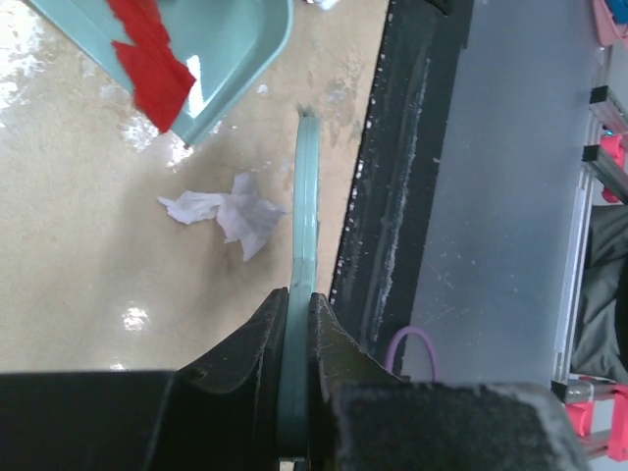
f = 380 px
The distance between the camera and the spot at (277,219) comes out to 31.0 cm.
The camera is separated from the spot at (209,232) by 27.6 cm.
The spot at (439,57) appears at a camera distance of 42.1 cm.
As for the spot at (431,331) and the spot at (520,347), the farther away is the spot at (520,347).
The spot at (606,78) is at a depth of 73.1 cm.
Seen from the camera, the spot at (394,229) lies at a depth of 38.8 cm.
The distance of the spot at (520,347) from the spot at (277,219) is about 45.4 cm.
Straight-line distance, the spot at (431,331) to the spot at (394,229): 13.1 cm.
